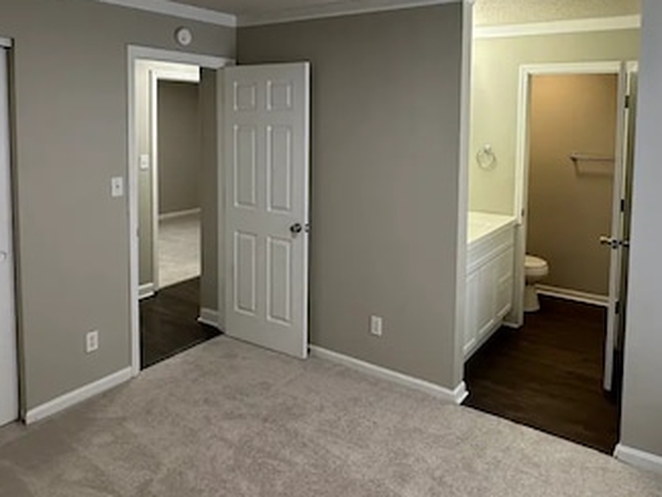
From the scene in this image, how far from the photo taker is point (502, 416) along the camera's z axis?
3183 millimetres

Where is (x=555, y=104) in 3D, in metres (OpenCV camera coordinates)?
(2.20, -1.42, 4.94)

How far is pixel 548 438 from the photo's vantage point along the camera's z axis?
2.96m

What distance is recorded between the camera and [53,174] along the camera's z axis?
3017 millimetres

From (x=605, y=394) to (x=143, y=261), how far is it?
155 inches

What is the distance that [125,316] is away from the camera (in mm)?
3552

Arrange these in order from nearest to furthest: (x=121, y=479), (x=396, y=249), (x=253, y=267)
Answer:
(x=121, y=479)
(x=396, y=249)
(x=253, y=267)

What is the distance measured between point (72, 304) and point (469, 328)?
8.03 feet

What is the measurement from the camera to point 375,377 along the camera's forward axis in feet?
11.9

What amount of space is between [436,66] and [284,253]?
5.45 ft

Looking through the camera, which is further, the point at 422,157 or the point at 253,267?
the point at 253,267

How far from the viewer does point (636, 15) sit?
11.3ft

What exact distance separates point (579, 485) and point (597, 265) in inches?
114

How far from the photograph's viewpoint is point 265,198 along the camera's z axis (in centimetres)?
381

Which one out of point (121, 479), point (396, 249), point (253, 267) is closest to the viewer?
point (121, 479)

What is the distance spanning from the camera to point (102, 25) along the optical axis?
119 inches

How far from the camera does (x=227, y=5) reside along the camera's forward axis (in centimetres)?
337

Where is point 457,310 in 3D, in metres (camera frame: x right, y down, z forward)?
(0.76, 0.34, 3.23)

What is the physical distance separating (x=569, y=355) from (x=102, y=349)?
3123 millimetres

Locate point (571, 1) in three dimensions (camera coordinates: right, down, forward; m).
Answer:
(1.50, -1.54, 3.02)

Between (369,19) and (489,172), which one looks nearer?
(369,19)

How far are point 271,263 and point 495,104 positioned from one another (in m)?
2.26

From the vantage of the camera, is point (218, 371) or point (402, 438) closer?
point (402, 438)
